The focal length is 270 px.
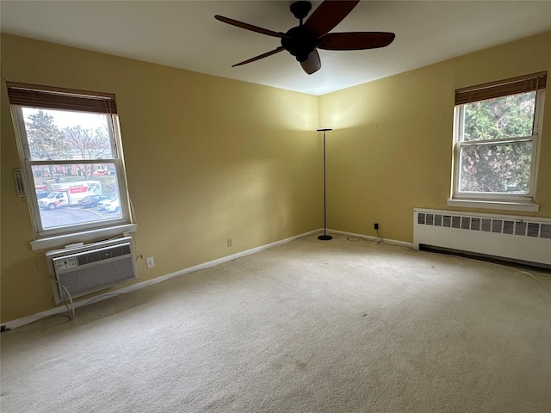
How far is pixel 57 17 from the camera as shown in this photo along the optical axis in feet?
6.52

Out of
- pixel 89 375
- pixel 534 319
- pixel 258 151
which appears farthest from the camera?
pixel 258 151

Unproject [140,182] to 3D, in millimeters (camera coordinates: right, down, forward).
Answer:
(-1436, -252, 2910)

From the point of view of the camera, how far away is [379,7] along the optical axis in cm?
203

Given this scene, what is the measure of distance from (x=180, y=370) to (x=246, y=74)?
3173 millimetres

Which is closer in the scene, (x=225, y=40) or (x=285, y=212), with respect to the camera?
(x=225, y=40)

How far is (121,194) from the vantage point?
2.88m

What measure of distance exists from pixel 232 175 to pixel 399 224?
2509 millimetres

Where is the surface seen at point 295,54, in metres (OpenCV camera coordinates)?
(0.15, -1.13, 2.03)

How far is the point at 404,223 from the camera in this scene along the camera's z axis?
12.9 feet

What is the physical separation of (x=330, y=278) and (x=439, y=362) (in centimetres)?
140

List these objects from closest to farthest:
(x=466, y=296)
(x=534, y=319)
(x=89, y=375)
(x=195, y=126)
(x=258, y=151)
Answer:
(x=89, y=375)
(x=534, y=319)
(x=466, y=296)
(x=195, y=126)
(x=258, y=151)

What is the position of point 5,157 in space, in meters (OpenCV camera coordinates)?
(-2.19, -0.40, 2.22)

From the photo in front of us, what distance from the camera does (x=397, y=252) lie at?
3727mm

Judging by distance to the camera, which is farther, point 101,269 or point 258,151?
point 258,151

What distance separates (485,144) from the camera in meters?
3.18

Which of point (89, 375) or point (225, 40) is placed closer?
point (89, 375)

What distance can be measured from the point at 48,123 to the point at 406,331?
3452 mm

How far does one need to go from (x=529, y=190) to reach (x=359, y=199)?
2019 mm

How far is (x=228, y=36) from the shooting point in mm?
2398

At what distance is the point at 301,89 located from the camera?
426 centimetres

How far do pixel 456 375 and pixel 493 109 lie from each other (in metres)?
2.92

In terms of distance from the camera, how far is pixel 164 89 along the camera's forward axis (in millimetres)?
2986
